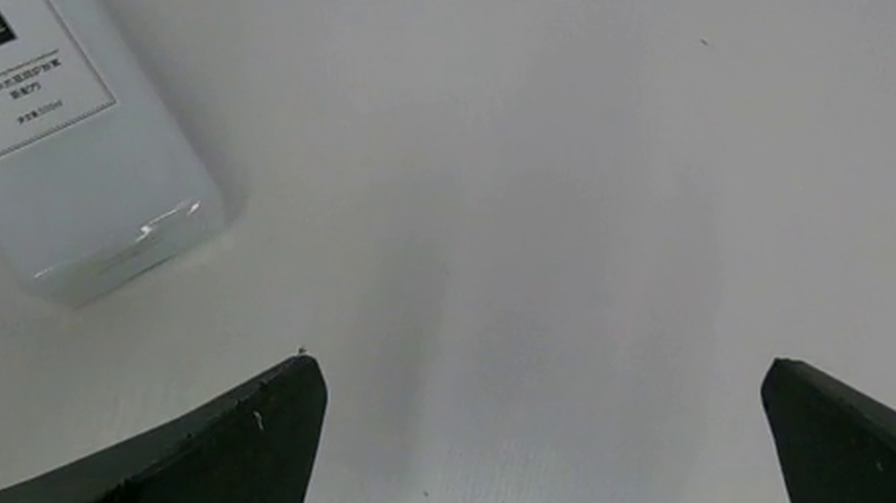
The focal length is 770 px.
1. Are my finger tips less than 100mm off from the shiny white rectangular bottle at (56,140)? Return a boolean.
False
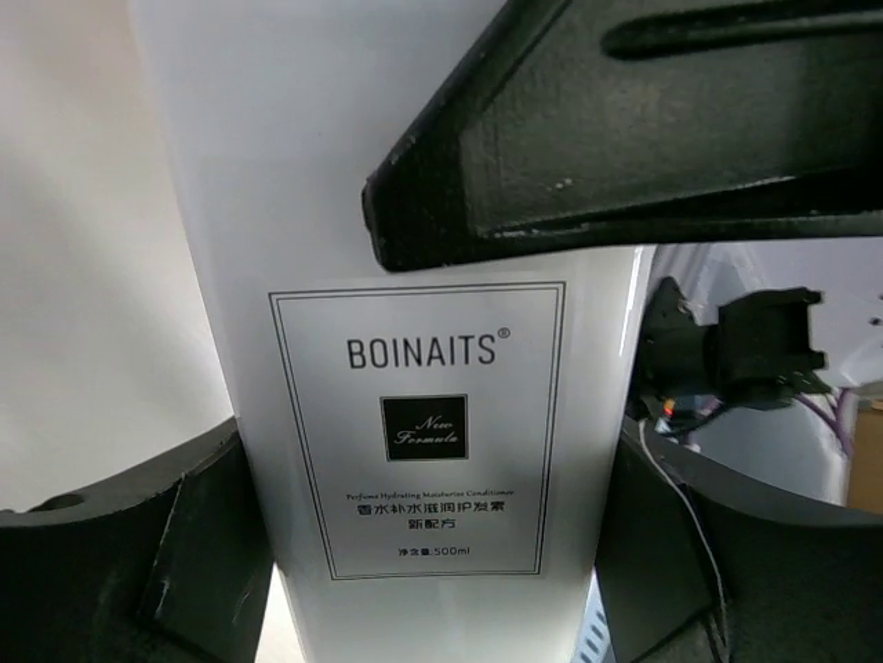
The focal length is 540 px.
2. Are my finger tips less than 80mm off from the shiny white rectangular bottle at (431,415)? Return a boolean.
True
